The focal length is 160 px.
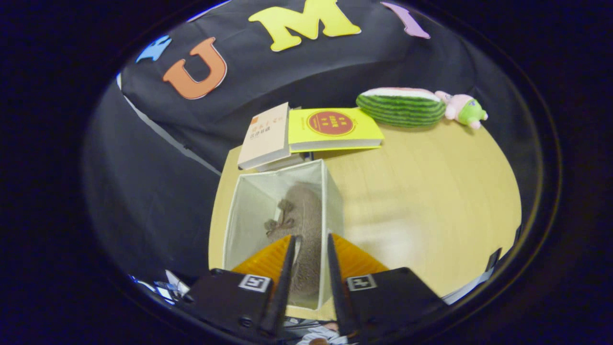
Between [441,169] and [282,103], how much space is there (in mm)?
646

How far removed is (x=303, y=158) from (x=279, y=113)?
22.5 centimetres

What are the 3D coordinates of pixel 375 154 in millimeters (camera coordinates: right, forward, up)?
(183, 419, 81)

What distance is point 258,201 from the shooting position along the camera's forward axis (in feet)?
1.151

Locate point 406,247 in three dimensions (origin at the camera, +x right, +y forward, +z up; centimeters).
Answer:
(21.2, 27.3, -17.8)

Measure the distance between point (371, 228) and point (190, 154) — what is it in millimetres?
1063

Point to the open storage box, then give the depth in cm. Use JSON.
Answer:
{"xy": [254, 201], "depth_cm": 33.5}

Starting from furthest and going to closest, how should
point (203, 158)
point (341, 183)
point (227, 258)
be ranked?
point (203, 158) → point (341, 183) → point (227, 258)

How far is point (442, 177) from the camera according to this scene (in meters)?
0.308

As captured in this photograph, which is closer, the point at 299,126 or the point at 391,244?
the point at 391,244

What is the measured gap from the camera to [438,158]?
333mm

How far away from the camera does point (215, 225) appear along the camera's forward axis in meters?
0.516

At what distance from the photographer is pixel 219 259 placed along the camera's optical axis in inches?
16.95

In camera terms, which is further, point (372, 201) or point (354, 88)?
point (354, 88)

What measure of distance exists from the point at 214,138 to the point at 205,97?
290 mm

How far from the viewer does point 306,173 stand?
0.281 meters

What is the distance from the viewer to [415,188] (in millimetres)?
330

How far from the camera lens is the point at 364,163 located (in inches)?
16.51
